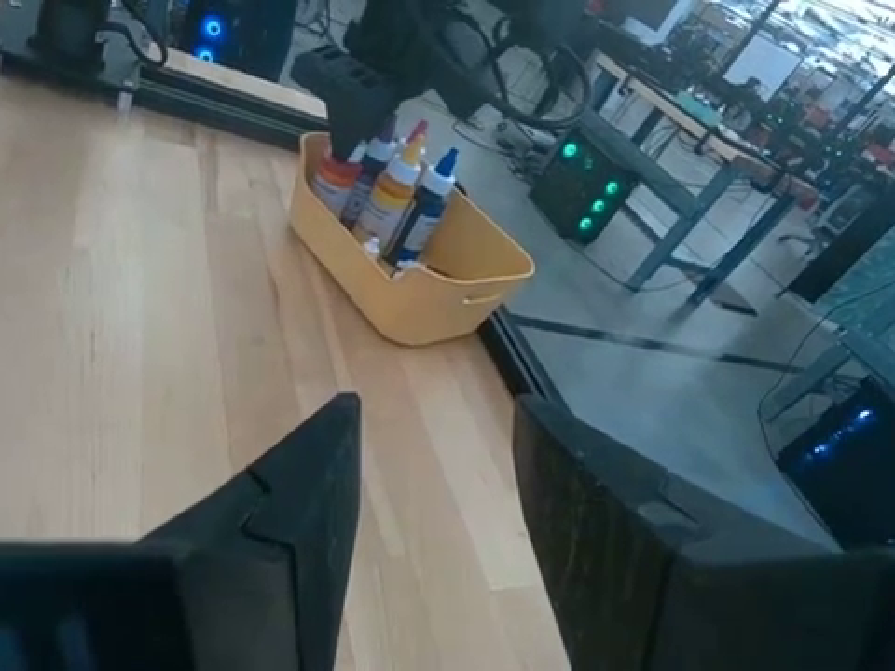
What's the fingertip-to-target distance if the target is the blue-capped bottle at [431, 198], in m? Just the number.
0.442
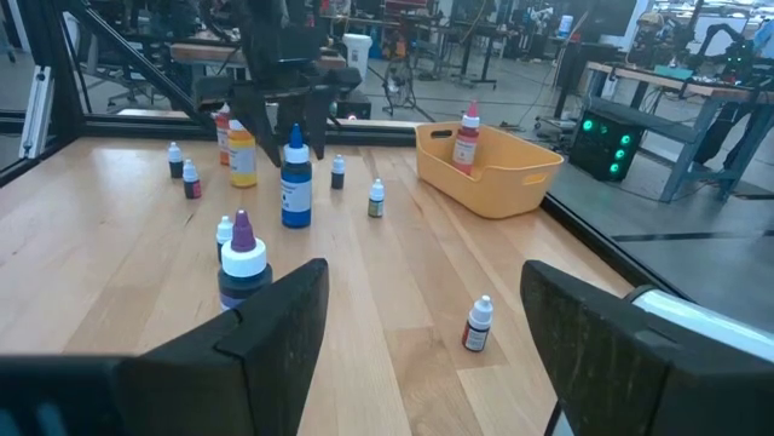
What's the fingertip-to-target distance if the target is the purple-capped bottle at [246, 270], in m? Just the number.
0.165
